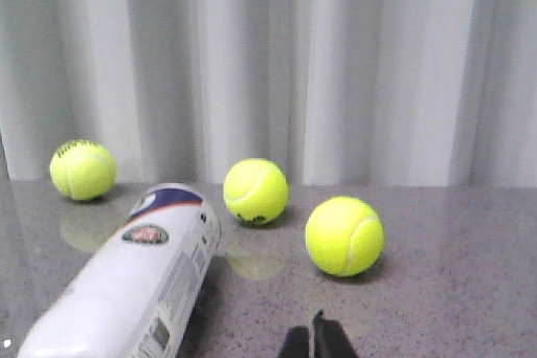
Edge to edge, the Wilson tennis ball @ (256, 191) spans 6.8 centimetres.
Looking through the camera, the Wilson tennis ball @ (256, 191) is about 52.2 centimetres away.
